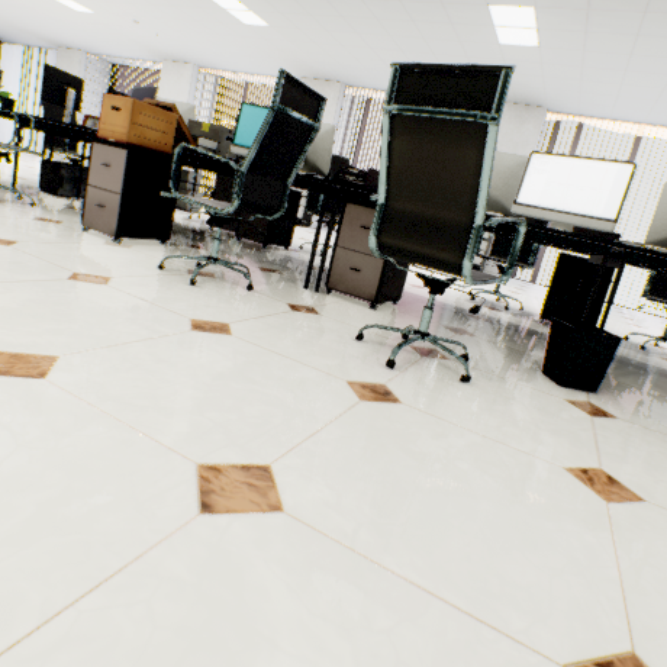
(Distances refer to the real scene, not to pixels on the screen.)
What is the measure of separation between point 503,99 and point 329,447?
4.07 ft

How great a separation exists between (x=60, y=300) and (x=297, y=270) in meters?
2.21

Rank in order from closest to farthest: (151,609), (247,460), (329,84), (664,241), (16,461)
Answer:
(151,609), (16,461), (247,460), (664,241), (329,84)

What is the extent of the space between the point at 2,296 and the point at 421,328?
1673 mm

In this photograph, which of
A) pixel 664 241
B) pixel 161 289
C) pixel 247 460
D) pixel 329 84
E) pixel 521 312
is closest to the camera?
pixel 247 460

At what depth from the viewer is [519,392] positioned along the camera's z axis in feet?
6.68

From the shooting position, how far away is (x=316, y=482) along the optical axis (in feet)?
3.55

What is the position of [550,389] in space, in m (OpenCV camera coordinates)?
(1.03, 0.26, 2.18)

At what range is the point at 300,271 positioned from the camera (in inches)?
151

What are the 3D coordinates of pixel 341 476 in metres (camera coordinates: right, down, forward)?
(0.02, 0.33, 1.12)

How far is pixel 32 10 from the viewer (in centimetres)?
928

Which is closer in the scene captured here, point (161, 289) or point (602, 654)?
point (602, 654)

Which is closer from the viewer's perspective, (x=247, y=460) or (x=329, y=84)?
(x=247, y=460)

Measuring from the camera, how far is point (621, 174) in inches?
105

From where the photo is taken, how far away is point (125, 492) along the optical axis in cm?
92

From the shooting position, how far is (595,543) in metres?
1.09

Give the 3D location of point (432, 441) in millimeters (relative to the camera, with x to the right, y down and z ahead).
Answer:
(298, 313, 1398)

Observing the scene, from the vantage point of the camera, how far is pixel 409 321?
2.94m

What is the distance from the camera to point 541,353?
291 cm

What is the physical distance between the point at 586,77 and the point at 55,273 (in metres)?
6.68

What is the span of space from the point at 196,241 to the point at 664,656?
4.04 meters

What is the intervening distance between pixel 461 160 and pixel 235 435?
4.02ft

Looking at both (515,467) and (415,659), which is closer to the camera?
(415,659)
